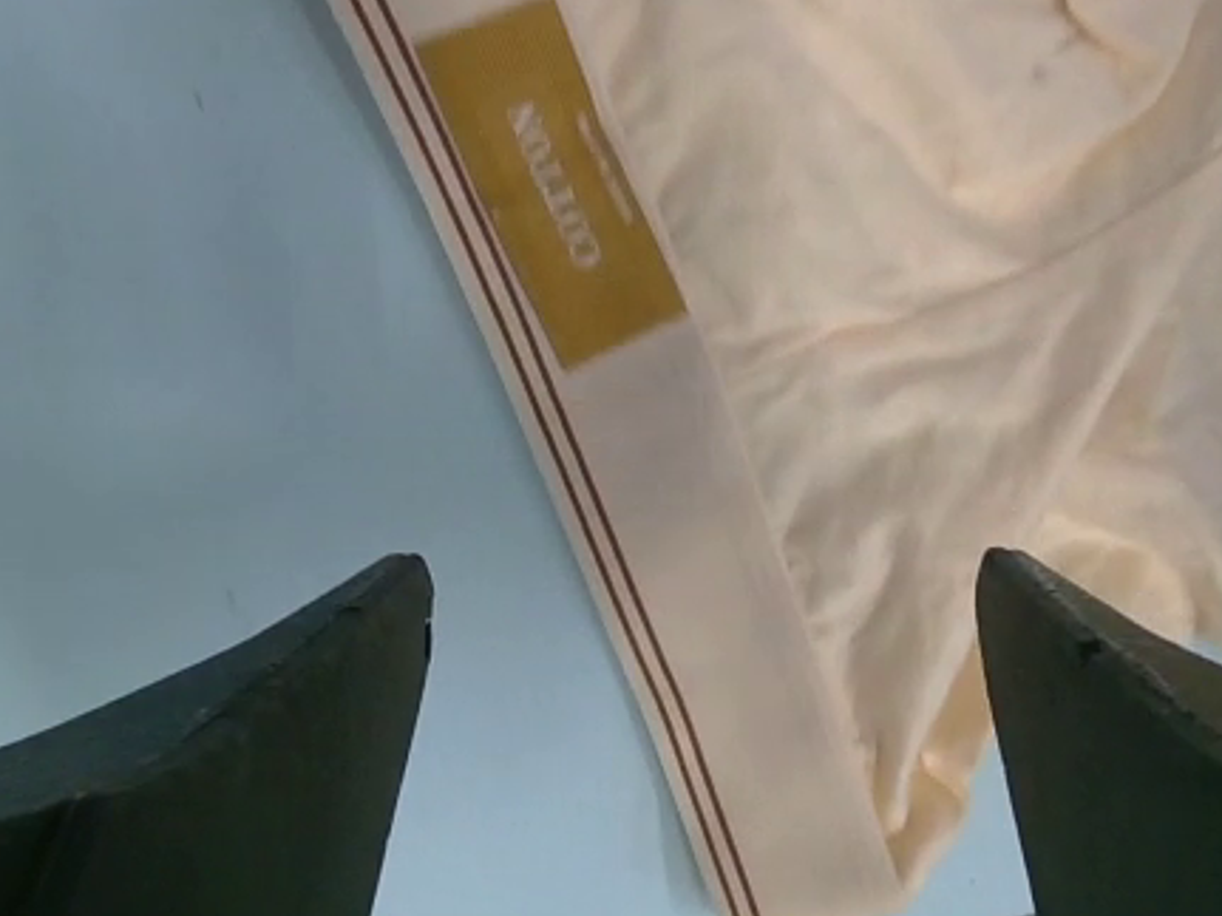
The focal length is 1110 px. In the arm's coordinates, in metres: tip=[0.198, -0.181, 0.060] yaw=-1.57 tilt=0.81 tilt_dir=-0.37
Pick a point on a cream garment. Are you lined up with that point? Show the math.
Cream garment: at (1022, 80)
Spot straight below the gripper: (595, 500)
Offset right in the image ≈ 0.085 m
Offset up in the image ≈ 0.075 m
Image right, in the arm's axes = (cos(yaw), sin(yaw)) = (cos(-1.57), sin(-1.57)) = (0.001, -1.000)
Image up, in the arm's axes = (-sin(yaw), cos(yaw)) = (1.000, 0.001)
Move = offset right × image right + offset up × image up = 0.085 × (0.001, -1.000) + 0.075 × (1.000, 0.001) = (0.075, -0.085) m
Goal = tip + move = (0.198, -0.181) + (0.075, -0.085) = (0.273, -0.266) m
Distance to move = √(0.075² + (-0.085)²) = 0.113 m
Lined up (within 0.02 m)? 0.113 ≥ 0.02, so no
